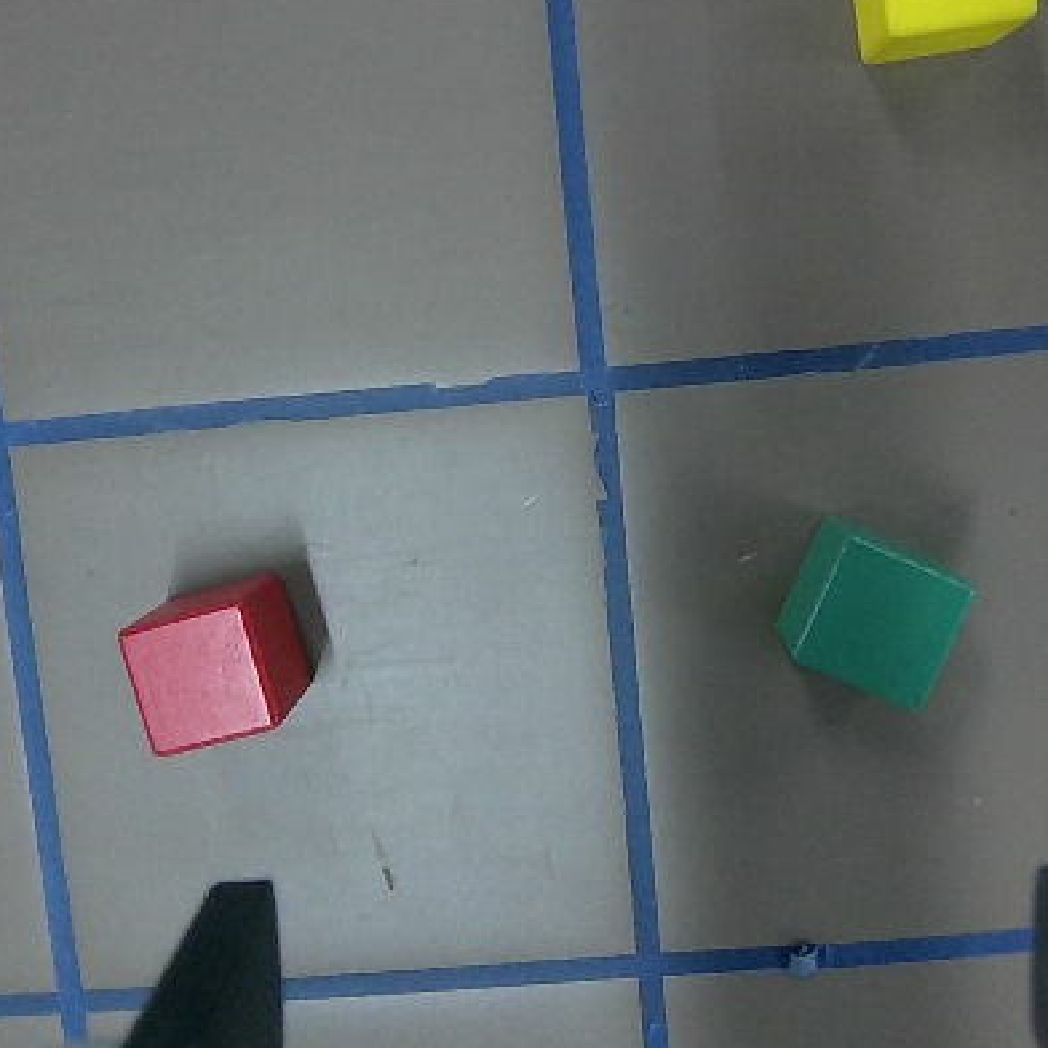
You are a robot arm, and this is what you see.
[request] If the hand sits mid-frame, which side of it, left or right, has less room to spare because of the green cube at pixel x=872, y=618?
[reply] right
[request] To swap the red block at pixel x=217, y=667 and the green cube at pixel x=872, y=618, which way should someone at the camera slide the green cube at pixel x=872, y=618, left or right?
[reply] left
